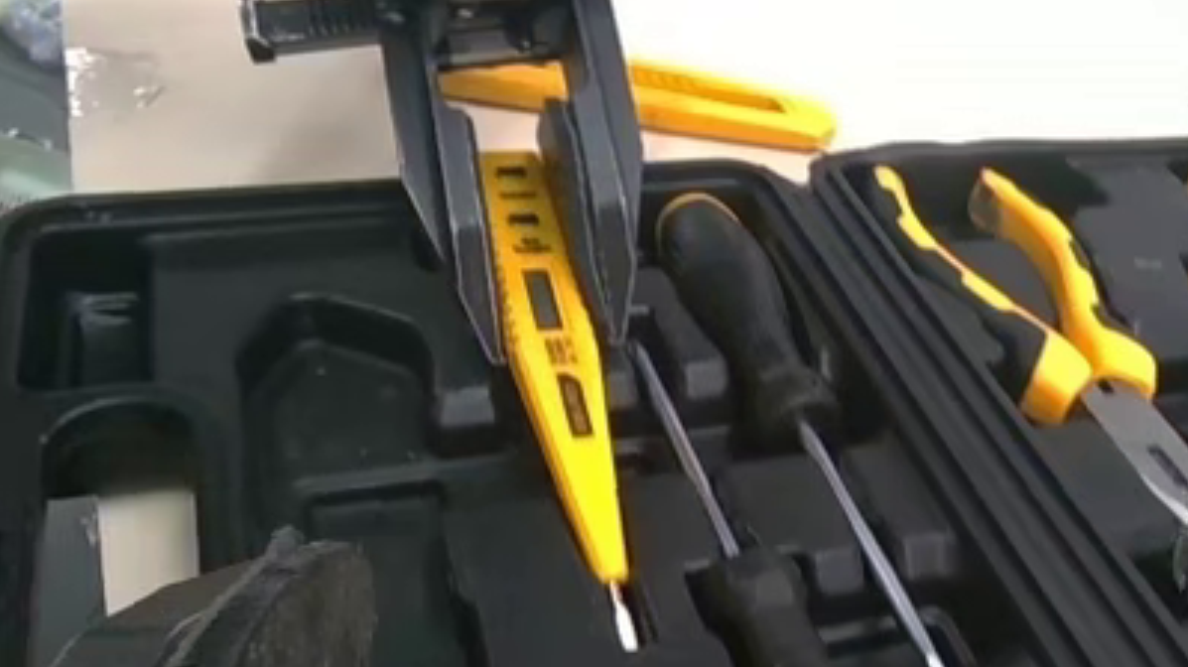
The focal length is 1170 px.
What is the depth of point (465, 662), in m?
0.209
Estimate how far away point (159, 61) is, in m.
0.371
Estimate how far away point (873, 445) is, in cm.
25.2
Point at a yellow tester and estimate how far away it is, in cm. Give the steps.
Position in the image: (558, 367)
Endpoints: (527, 407), (603, 392)
Apparent span = sqrt((603 - 527)^2 + (407 - 392)^2) = 77 px
Physical span: about 1.6 cm
Depth = focal length * physical span / apparent span = 1170 * 1.6 / 77 = 24.3 cm
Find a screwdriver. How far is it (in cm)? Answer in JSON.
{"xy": [722, 275], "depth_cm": 27.7}
